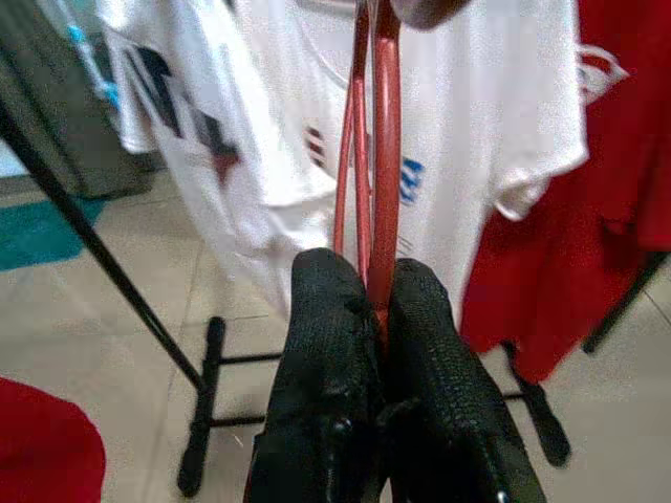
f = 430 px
Depth order question: does the spot at (591, 257) come after the spot at (510, 104) going away from the camera?
Yep

Depth order question: does the spot at (654, 94) come after the spot at (548, 465) going away from the camera?
Nope

If I'm looking through this camera, how far away is the spot at (624, 52) (metres)? A rough figure will do.
Estimated at 0.35 metres.

